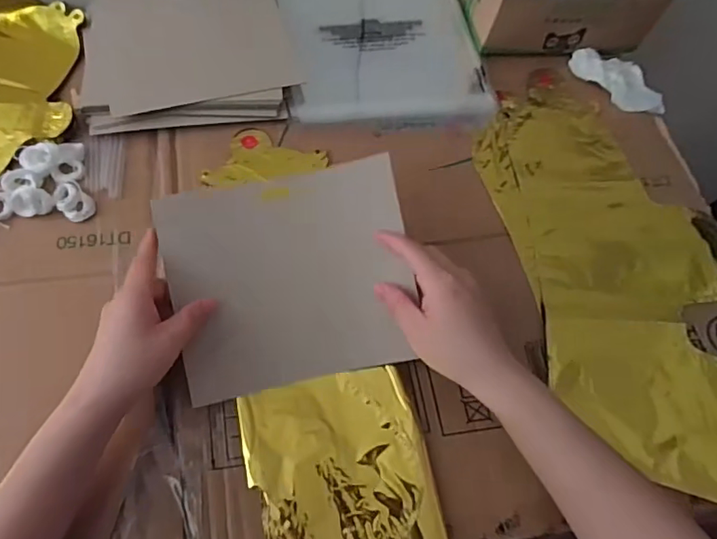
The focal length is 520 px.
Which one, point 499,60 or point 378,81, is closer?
point 499,60

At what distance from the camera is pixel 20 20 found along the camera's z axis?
1.780 feet

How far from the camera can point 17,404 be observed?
37.9cm

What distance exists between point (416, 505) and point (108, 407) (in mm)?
234

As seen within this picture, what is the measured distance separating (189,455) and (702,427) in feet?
1.387

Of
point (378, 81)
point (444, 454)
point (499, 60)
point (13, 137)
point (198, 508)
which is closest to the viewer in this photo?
point (198, 508)

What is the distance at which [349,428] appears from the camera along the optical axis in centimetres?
40.7

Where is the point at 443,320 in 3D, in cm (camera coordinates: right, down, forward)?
(5.8, 3.6, 38.0)

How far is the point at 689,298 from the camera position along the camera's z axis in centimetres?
50.9

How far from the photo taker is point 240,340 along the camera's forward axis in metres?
0.414

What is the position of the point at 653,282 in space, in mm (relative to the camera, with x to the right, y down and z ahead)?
(262, 12, 506)

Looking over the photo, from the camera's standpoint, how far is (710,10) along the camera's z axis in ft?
3.699

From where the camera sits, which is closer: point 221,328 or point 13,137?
point 221,328

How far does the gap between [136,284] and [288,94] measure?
10.50 inches

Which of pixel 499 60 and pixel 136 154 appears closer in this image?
pixel 136 154

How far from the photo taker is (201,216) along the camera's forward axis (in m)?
0.398

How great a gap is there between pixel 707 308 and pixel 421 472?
303 mm

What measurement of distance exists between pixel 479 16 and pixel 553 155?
0.174 m

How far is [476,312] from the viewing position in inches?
14.91

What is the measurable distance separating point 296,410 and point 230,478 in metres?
0.071

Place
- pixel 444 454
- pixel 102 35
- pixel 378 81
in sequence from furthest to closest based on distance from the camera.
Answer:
pixel 378 81 > pixel 102 35 > pixel 444 454

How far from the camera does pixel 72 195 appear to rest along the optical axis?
1.472 ft

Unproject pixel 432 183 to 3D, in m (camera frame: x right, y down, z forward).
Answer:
(0.070, -0.083, 0.525)
